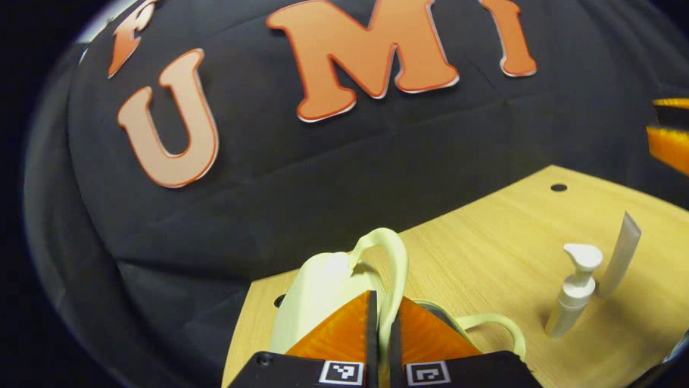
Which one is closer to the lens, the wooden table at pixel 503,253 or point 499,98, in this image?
wooden table at pixel 503,253
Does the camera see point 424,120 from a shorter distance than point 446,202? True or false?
True
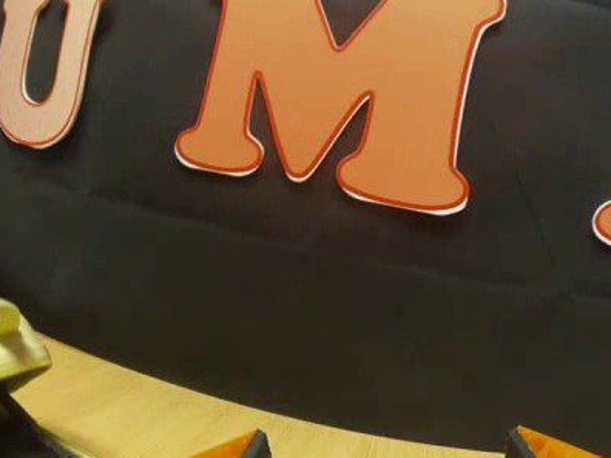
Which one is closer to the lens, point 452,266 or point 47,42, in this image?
point 452,266
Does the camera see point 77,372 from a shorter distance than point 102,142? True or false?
False
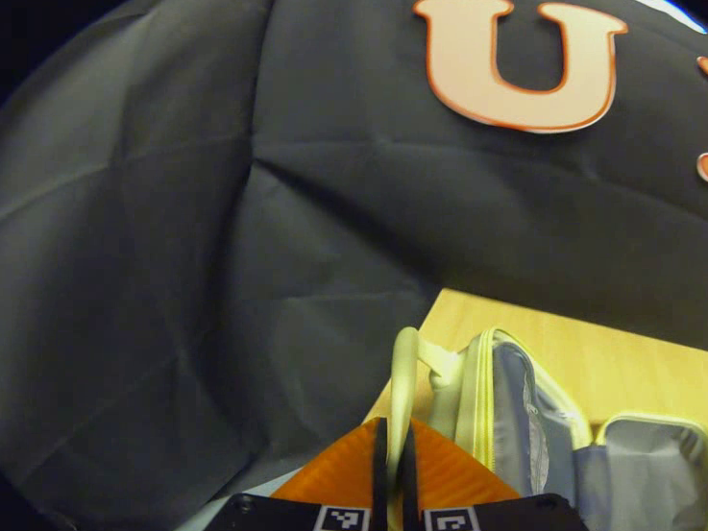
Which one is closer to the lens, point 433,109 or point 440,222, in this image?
point 433,109
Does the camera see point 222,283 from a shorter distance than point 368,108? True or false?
False
